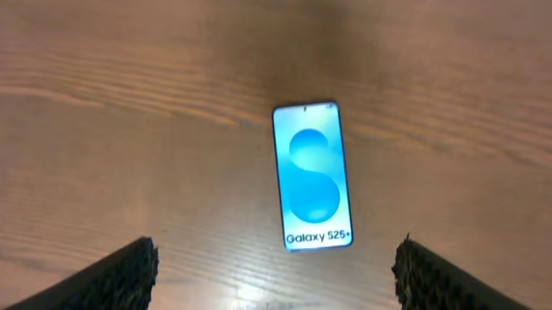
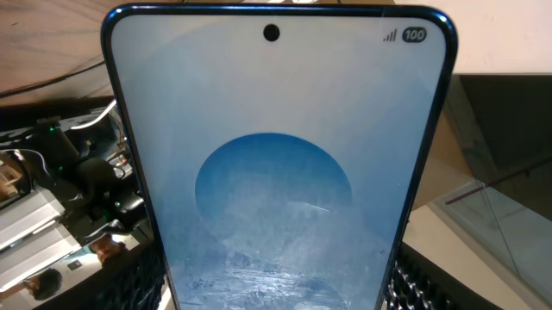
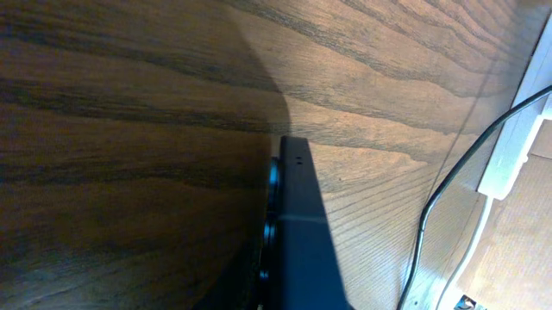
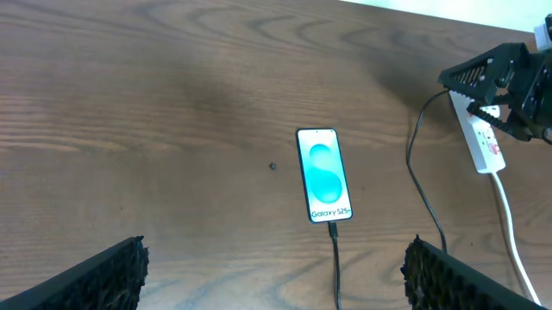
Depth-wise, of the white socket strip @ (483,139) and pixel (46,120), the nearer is pixel (46,120).
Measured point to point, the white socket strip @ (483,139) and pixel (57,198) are 29.6 inches apart.
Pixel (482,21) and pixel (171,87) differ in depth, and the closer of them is pixel (171,87).
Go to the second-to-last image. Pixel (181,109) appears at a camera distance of 2.5 inches.
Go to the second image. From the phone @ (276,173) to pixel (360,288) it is 2.0 inches.
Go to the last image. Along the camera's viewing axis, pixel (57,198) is 14.2 inches out.
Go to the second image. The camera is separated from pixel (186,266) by 3.6 inches.
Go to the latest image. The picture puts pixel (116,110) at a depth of 16.4 inches.
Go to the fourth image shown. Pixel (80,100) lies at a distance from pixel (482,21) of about 37.7 inches.
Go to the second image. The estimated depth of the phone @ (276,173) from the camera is 3.0 inches.
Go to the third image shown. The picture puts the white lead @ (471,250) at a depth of 14.6 inches.
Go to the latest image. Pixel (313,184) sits 18.1 inches from the camera.
